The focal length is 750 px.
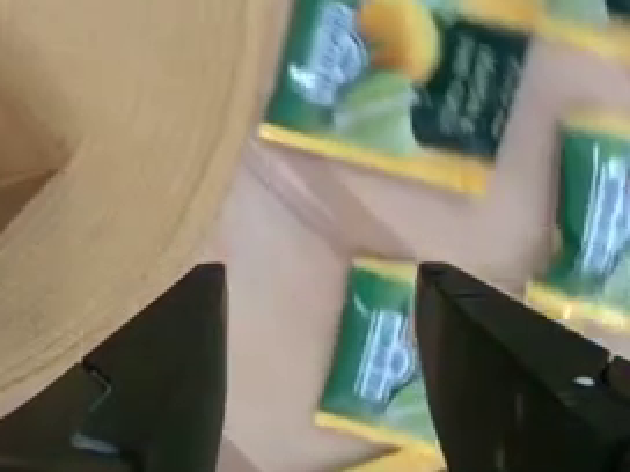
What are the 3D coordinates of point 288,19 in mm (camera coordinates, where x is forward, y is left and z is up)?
(243, 9, 71)

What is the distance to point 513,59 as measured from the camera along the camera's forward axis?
23.5 cm

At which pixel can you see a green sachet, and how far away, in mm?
(367, 352), 267 mm

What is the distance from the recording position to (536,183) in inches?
9.69

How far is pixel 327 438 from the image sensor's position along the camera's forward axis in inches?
10.99

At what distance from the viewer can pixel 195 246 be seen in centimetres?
26.8

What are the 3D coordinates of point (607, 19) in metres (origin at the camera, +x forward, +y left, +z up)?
(0.228, -0.088, 0.066)

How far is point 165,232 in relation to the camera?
0.268m

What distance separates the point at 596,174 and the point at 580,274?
0.107ft

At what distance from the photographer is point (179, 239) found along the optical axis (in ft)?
0.879

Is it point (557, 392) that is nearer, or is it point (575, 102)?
point (557, 392)

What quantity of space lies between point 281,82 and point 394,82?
3.8cm

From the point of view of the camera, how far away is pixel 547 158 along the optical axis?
0.798ft

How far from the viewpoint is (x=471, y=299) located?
94 mm

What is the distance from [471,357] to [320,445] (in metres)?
0.202

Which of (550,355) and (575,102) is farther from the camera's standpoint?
(575,102)

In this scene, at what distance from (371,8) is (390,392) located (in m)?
0.131

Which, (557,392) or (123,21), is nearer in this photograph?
(557,392)
